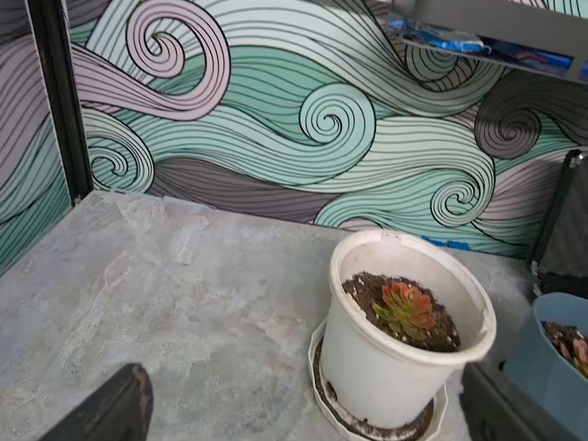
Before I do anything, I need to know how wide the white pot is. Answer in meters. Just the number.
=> 0.192
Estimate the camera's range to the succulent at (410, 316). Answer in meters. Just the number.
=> 0.337
